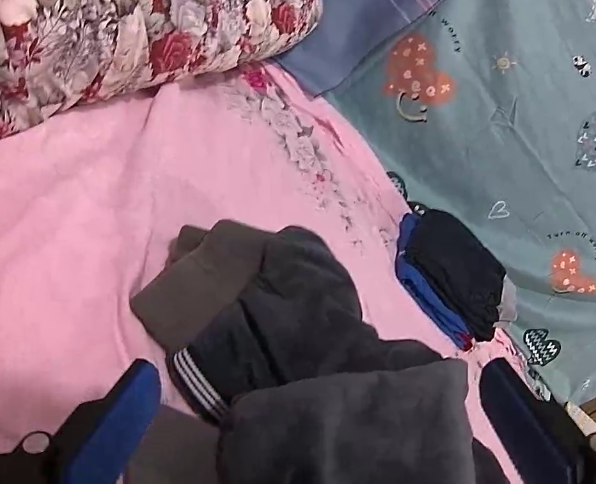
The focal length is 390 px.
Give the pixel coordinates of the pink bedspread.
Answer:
(17, 277)

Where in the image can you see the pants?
(318, 405)

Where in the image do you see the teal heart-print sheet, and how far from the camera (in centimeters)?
[541, 117], 65.8 centimeters

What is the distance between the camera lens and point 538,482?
0.219 feet

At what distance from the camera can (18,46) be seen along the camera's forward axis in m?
0.167

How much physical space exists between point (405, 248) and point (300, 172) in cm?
21.4

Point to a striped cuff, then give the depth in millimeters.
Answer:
(196,379), 211 millimeters

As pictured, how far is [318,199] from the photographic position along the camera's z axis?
538 millimetres

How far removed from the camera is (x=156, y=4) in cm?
27.8

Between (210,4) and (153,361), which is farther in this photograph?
(210,4)

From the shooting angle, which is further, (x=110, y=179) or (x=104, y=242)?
(x=110, y=179)

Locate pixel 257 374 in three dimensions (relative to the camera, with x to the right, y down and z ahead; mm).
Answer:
(-25, 81, 229)

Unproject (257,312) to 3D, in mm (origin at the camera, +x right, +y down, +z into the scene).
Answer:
(-26, 45, 248)

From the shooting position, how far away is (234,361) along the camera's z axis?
8.88 inches

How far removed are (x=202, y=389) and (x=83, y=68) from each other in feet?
0.765

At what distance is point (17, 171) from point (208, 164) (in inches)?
8.23

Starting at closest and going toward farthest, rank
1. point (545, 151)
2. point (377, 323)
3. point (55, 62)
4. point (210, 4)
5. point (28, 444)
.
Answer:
point (28, 444)
point (55, 62)
point (210, 4)
point (377, 323)
point (545, 151)

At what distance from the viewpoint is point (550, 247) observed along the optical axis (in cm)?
76.7

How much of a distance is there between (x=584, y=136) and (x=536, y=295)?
39.7 centimetres

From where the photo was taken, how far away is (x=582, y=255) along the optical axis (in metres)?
0.753

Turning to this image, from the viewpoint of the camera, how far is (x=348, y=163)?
69.0 centimetres
